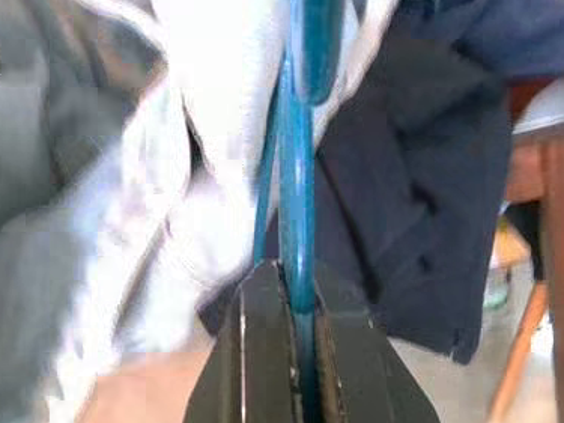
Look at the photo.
the camera and the spot at pixel (x=328, y=295) more than 210 millimetres apart?
A: Yes
B: No
Answer: B
What depth would a depth sensor at the camera report for the spot at pixel (x=301, y=145)?
A: 198 millimetres
B: 92 millimetres
Answer: B
how far away is the spot at pixel (x=360, y=368) from the camera in this shot
A: 77 millimetres
B: 52 millimetres
Answer: A
